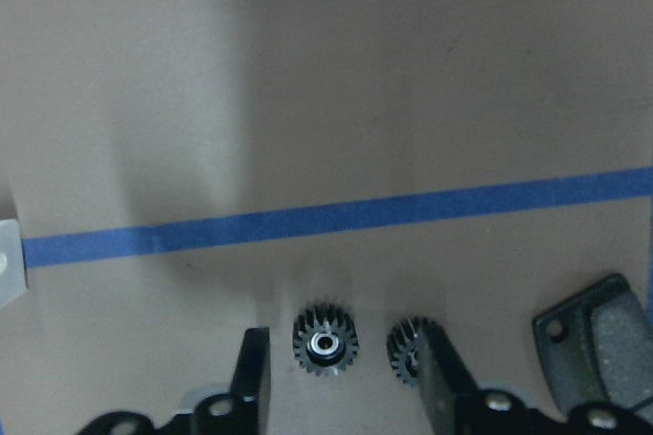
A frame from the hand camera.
[request] The black block at (592,329) on the left side of the tool?
1. Yes 2. No
[reply] 2
[request] How much more forward travel do the fingers need to be level with the bearing gear at (323,344)? A rough figure will do.
[reply] 1cm.
[request] Along the approach direction, how far must the gripper still advance to reach the black block at (592,329)? A rough figure will do.
[reply] 1cm.
